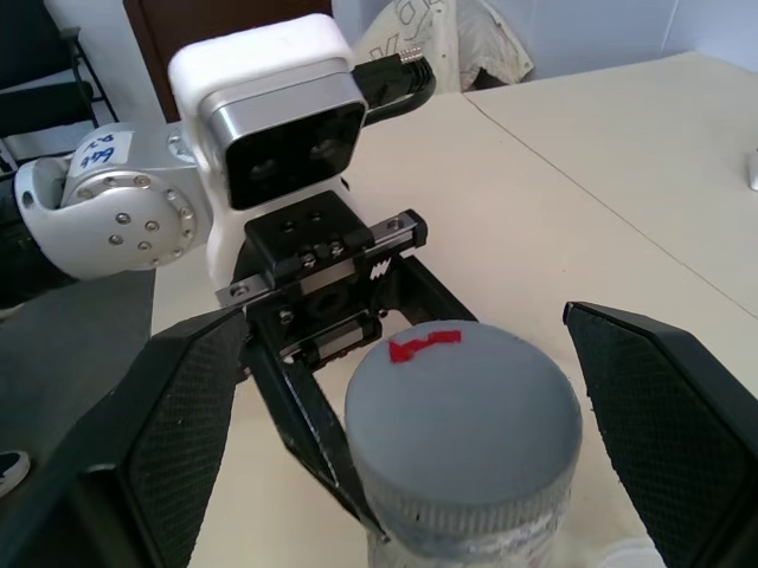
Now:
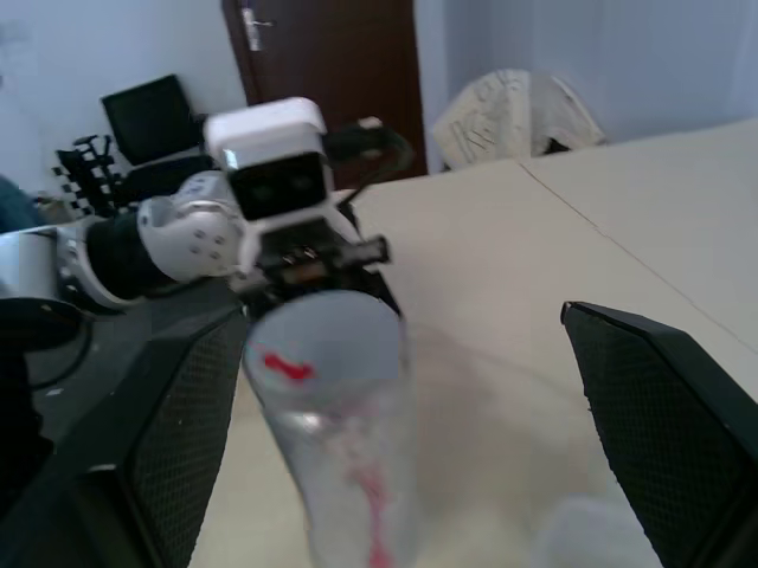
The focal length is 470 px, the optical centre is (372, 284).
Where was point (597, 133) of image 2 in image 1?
[527, 63]
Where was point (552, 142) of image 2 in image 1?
[481, 72]
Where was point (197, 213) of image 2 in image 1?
[115, 190]
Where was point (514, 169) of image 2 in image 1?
[464, 107]
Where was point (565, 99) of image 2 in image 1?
[494, 25]
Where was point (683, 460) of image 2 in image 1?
on the gripper
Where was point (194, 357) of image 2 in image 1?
on the gripper
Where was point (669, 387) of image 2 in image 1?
on the gripper
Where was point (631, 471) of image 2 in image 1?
on the gripper
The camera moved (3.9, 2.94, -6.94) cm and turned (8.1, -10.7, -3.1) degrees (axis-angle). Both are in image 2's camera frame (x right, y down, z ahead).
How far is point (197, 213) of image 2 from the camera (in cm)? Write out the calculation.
In image 1: (115, 190)
Lens distortion: small
Without the rotation = (115, 190) rotated by (-8.1, 10.7, 3.1) degrees = (226, 252)
Disparity in y = 252 - 213 = 39 px
Pixels from centre = 252 - 284 = -32 px
Depth = (focal length × move down - pixels from centre × move ahead) / disparity = (470 × 2.94 - (-32) × (-6.94)) / 39 = (1381.8 - 222.08) / 39 = 1159.72 / 39 = 29.7 cm
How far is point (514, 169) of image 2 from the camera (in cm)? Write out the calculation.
In image 1: (464, 107)
Lens distortion: small
Without the rotation = (464, 107) rotated by (-8.1, 10.7, 3.1) degrees = (562, 180)
Disparity in x = 562 - 514 = 48 px
Pixels from centre = 562 - 372 = 190 px
Depth = (focal length × move right - pixels from centre × move ahead) / disparity = (470 × 3.9 - 190 × (-6.94)) / 48 = (1833 - (-1318.6)) / 48 = 3151.6 / 48 = 65.7 cm
